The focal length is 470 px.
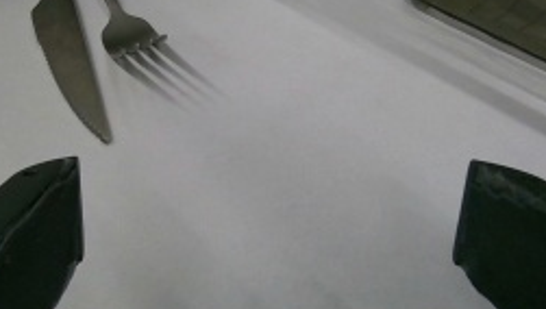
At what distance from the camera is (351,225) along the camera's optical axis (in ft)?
0.488

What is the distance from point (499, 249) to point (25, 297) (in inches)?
3.13

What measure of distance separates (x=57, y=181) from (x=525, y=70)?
0.582 ft

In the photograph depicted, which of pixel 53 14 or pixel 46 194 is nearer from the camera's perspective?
pixel 46 194

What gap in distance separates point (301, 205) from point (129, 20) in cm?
12.1

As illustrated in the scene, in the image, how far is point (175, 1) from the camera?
0.222 metres

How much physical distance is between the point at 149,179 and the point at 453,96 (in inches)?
4.53

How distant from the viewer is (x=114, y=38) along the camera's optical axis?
0.202 metres

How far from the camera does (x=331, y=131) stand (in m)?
0.172

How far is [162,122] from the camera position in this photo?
0.571 ft

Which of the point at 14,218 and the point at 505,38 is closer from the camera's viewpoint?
the point at 14,218

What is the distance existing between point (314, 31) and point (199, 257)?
114 mm

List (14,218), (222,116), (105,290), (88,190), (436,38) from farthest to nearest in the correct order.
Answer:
(436,38) > (222,116) > (88,190) > (105,290) > (14,218)

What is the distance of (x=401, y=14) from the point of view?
213 millimetres

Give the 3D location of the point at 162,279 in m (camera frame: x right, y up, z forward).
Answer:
(-0.033, -0.037, 0.137)

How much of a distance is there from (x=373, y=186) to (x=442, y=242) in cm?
2.6

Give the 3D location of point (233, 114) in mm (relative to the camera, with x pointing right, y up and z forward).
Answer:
(-15, 15, 177)

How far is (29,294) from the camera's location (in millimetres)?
69

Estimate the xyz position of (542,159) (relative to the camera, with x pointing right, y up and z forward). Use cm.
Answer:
(8.7, -0.2, 16.5)

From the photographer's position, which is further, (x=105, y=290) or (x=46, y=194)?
(x=105, y=290)

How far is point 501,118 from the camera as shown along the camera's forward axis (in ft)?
0.576

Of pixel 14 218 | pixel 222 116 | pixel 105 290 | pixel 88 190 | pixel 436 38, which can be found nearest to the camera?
pixel 14 218

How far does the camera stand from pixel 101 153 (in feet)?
0.542
